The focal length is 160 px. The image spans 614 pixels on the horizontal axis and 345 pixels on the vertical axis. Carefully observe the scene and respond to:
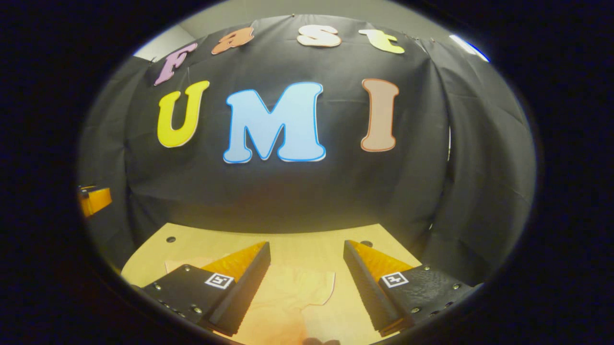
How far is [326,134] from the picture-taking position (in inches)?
20.82

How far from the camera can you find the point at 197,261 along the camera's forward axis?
34.7 cm

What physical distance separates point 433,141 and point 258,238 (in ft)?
2.977

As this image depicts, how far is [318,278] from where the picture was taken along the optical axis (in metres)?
0.360

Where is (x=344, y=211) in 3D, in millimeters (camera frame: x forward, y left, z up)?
(649, -162, -177)

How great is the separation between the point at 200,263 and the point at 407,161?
93.4 centimetres

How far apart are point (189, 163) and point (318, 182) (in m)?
0.565

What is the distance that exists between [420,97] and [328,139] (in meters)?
0.491

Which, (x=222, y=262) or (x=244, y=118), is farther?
(x=244, y=118)

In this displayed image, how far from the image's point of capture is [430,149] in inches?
20.57

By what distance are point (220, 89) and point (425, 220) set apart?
3.691ft

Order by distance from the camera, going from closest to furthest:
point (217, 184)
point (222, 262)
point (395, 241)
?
point (222, 262)
point (395, 241)
point (217, 184)

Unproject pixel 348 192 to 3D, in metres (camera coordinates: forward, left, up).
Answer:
(0.619, -0.166, -0.078)

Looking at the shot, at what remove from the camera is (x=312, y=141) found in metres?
0.532

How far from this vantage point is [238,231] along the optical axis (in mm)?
639

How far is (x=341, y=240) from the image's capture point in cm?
55.3

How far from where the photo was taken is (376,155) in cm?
56.6

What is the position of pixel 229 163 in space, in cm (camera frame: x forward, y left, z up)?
(54.5, 30.8, 5.6)

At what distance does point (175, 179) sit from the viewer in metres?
0.517

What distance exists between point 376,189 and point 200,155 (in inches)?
30.34

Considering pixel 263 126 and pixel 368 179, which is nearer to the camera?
pixel 263 126

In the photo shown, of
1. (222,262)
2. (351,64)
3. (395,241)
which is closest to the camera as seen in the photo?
(222,262)

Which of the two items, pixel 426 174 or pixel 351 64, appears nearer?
pixel 351 64
